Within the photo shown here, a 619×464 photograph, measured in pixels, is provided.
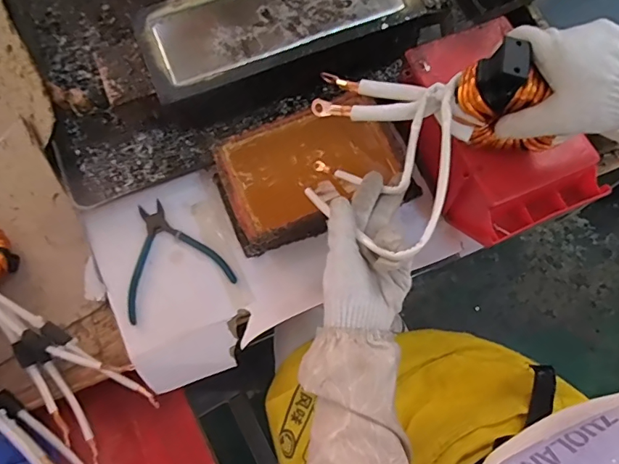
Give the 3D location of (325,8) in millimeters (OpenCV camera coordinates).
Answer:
(21, -278, 591)

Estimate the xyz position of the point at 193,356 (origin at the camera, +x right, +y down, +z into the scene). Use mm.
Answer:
(-134, 145, 567)

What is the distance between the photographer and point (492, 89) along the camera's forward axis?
0.393 metres

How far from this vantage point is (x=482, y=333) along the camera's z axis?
1290 mm

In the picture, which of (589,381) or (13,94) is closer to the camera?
(13,94)

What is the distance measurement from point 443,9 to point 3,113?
1.963 ft

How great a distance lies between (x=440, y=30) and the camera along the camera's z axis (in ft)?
2.206

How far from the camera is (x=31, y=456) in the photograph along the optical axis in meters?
0.519

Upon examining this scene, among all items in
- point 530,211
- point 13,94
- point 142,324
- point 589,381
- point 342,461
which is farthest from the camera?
point 589,381

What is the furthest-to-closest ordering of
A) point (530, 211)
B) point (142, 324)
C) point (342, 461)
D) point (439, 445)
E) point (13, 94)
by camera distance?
point (13, 94) > point (142, 324) > point (530, 211) > point (439, 445) > point (342, 461)

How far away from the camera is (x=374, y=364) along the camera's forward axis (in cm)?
38.8

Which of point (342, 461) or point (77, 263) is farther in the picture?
point (77, 263)

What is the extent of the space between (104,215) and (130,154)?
89 millimetres

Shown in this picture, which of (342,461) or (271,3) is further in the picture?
(271,3)

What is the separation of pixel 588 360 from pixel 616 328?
12.7 centimetres

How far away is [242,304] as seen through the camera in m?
0.571

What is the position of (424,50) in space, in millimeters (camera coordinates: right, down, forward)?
(132, -207, 535)

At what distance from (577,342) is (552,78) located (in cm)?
115.7

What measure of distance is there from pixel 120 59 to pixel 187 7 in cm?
10.4

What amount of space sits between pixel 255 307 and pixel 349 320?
183 millimetres

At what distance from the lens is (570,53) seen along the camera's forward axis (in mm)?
349

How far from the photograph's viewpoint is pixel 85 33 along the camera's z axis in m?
0.698

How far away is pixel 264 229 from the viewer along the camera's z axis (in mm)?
525
